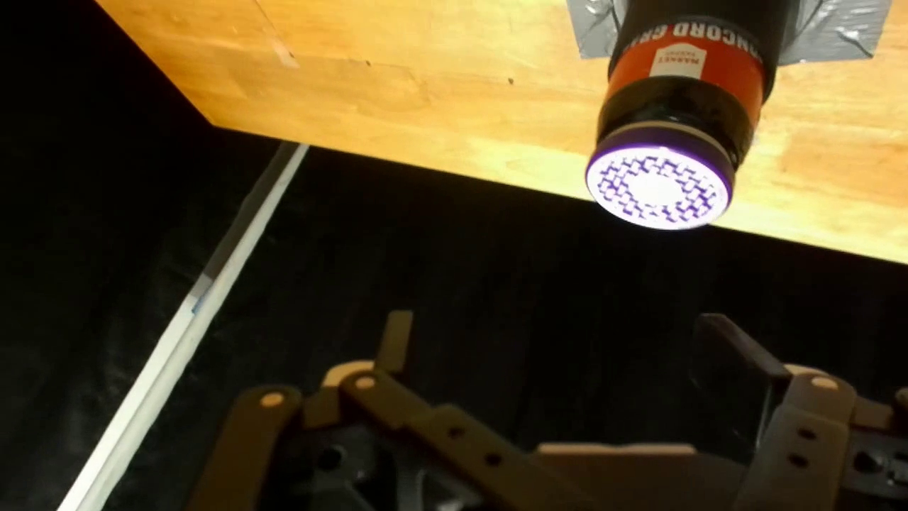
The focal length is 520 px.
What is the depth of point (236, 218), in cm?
89.6
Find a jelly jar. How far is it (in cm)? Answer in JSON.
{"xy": [681, 93], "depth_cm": 22.5}
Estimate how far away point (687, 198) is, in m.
0.239
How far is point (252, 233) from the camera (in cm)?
90.5
